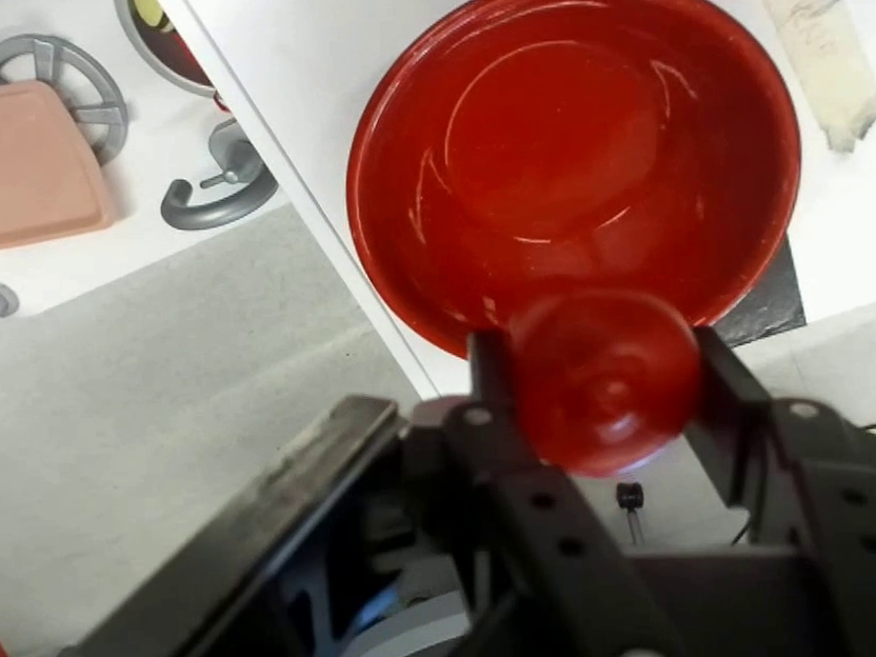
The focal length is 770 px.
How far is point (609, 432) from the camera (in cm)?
14.6
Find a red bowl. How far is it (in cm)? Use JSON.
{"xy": [574, 163], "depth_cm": 31.9}
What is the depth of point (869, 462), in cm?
11.0
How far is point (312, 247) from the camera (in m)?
1.313
